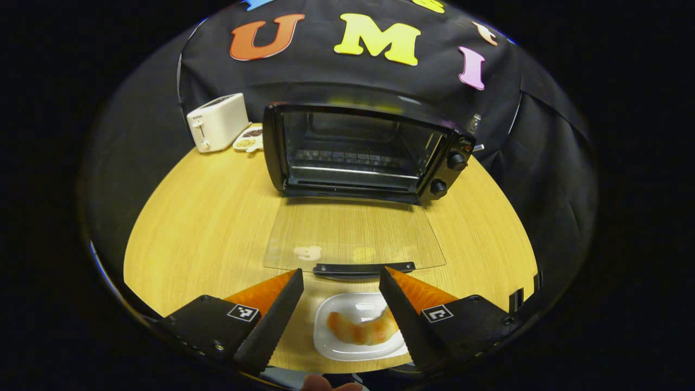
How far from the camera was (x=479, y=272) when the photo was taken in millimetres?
223

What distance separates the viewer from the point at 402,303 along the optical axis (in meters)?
0.089

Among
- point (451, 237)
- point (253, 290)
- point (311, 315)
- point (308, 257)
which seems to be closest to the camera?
point (253, 290)

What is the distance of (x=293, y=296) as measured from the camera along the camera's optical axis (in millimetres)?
113

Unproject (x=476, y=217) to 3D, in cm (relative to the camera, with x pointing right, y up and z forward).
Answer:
(30.5, -4.7, 31.7)

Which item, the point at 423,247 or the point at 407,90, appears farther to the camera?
the point at 407,90

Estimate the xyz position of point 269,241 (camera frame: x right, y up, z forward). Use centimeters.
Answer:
(-11.9, -7.4, 24.3)

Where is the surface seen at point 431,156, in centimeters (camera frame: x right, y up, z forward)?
(14.2, 8.1, 25.6)

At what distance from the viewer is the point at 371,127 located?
427 millimetres

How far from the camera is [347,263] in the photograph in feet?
0.759

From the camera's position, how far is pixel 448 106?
570 mm

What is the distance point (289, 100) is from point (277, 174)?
13.5 cm

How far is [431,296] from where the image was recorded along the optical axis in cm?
8.8

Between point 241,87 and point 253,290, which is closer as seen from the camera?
point 253,290

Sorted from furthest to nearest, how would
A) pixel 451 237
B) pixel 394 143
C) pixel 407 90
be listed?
pixel 407 90 > pixel 394 143 > pixel 451 237

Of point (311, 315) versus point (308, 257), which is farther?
point (308, 257)

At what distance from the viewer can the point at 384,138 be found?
0.429 m

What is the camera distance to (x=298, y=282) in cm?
12.8

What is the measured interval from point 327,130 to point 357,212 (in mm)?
256

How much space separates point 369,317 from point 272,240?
0.623 ft

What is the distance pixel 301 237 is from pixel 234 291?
5.73 inches

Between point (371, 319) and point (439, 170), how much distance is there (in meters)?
0.274

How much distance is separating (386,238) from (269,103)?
28.8 cm
